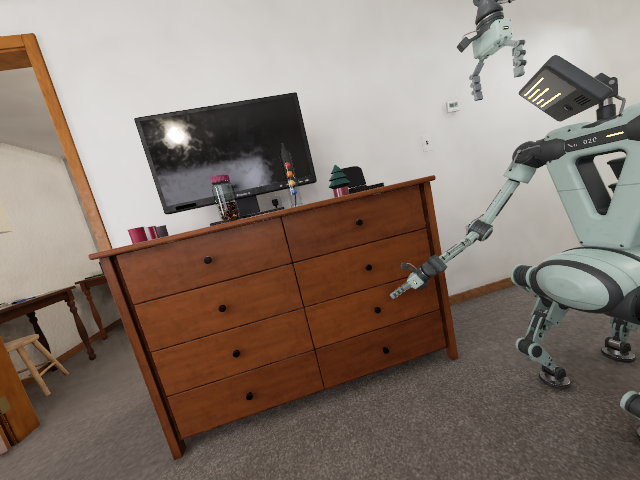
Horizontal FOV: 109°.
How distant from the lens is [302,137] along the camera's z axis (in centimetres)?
109.5

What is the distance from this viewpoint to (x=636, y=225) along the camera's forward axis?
671 millimetres

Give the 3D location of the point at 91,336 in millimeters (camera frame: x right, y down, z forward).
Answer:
(-2724, 1150, 2719)

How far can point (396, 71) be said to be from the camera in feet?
4.88

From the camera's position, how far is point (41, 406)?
1.66m

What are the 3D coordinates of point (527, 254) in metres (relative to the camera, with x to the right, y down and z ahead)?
(1.637, 0.114, 1.799)

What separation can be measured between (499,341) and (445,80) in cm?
167.4

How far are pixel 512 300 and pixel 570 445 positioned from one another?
1.04 m

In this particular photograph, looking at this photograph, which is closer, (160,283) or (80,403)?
(160,283)

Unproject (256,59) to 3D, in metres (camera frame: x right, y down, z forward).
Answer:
(-0.375, -1.066, 1.347)

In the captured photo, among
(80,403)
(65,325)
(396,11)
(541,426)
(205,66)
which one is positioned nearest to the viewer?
(541,426)

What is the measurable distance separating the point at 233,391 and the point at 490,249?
1931mm

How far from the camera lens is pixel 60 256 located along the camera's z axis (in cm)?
260.5

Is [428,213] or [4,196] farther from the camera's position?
[4,196]

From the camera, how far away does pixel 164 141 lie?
1.00 meters

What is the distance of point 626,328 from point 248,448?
1.72 meters

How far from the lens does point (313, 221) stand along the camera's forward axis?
1.00m

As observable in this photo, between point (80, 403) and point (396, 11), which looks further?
point (80, 403)

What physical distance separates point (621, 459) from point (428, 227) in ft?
3.02

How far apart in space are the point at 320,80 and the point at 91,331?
3.71m

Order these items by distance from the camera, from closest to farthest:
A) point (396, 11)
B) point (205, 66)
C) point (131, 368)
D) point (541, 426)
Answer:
point (541, 426)
point (205, 66)
point (396, 11)
point (131, 368)

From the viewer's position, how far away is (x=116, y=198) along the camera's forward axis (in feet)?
4.26

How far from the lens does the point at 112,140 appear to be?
4.161 feet
